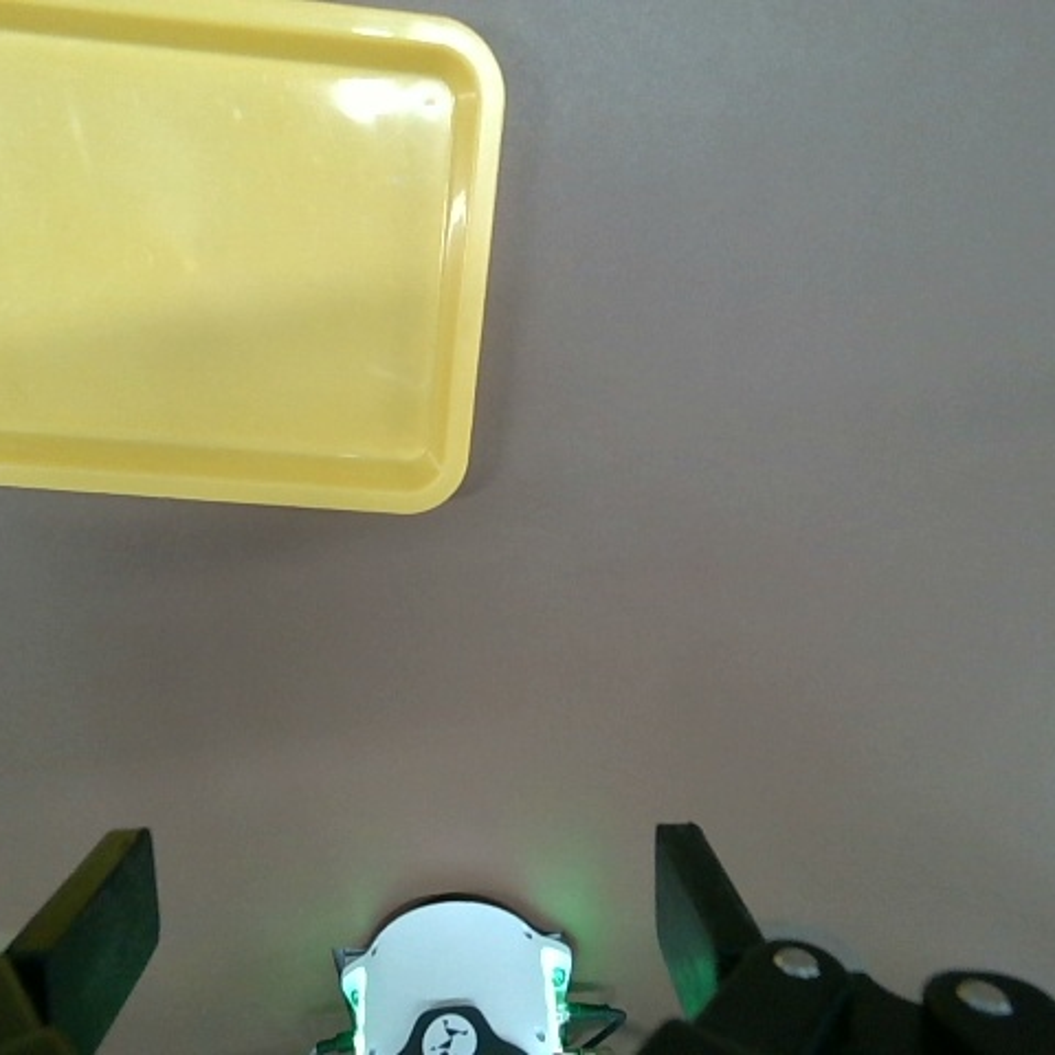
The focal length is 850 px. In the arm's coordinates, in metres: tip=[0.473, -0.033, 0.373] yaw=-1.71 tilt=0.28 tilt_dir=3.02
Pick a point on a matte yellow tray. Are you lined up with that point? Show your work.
Matte yellow tray: at (176, 236)
Spot straight below the gripper: (433, 392)
Error right in the image ~ -0.143 m
Error up in the image ~ 0.090 m
Image right, in the arm's axes = (cos(yaw), sin(yaw)) = (cos(-1.71), sin(-1.71)) = (-0.139, -0.990)
Image up, in the arm's axes = (-sin(yaw), cos(yaw)) = (0.990, -0.139)
Move = error right * image right + error up * image up = -0.143 * (-0.139, -0.990) + 0.090 * (0.990, -0.139) = (0.109, 0.129) m
Goal = tip + move = (0.473, -0.033) + (0.109, 0.129) = (0.582, 0.096) m
Distance to move = sqrt(0.109**2 + 0.129**2) = 0.169 m
Lined up (within 0.02 m)? 0.169 >= 0.02, so no
